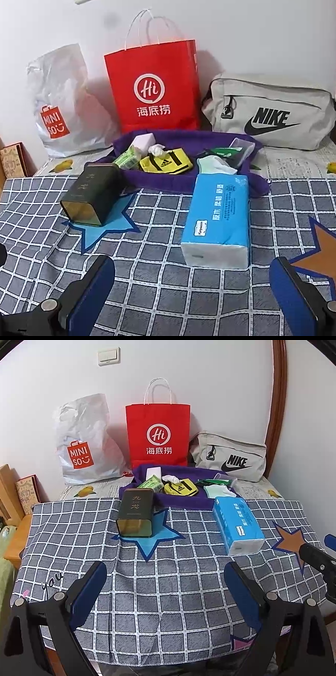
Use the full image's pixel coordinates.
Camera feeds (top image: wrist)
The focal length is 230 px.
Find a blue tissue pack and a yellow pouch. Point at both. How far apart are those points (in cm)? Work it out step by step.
Blue tissue pack: pixel (219, 220), depth ≈ 30.9 cm
Yellow pouch: pixel (165, 164), depth ≈ 50.1 cm
Offset in the image plane ≈ 14.1 cm
Depth offset = 50.1 − 30.9 = 19.2 cm
Total distance = √(offset in the image plane² + depth offset²) = √(14.1² + 19.2²) = 23.8 cm
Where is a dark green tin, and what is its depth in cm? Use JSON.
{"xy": [90, 194], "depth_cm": 37.8}
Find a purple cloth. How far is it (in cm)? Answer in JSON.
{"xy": [188, 182], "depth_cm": 43.3}
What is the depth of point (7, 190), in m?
0.512
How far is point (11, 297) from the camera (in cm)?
27.9
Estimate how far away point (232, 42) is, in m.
0.559
